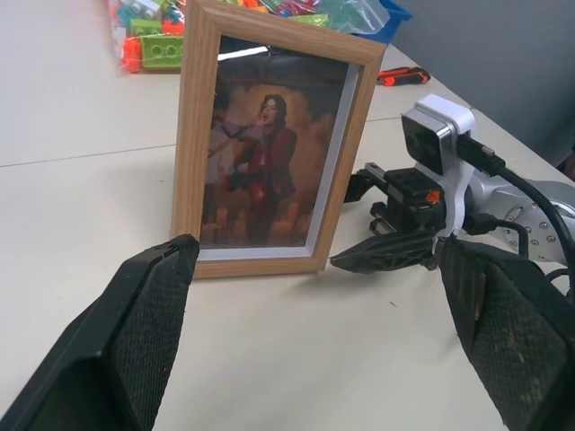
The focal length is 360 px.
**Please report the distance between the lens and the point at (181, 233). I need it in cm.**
23.1 cm

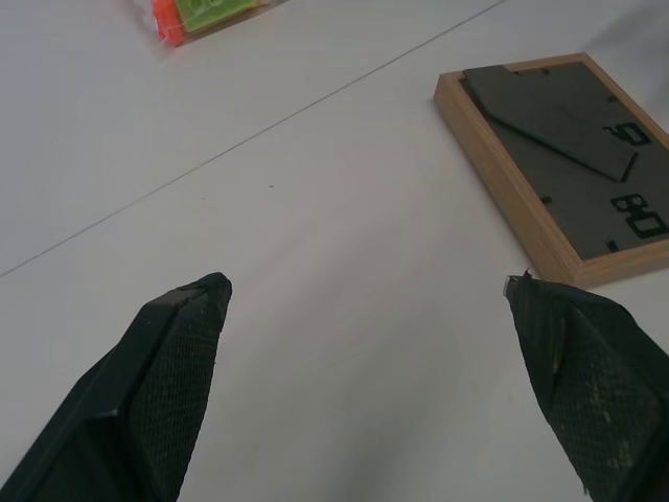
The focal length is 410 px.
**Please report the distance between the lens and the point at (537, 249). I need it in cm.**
22.4 cm

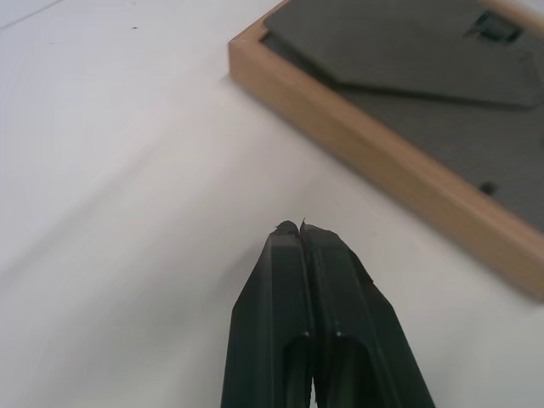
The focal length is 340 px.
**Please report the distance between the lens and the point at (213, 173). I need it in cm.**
13.2 cm

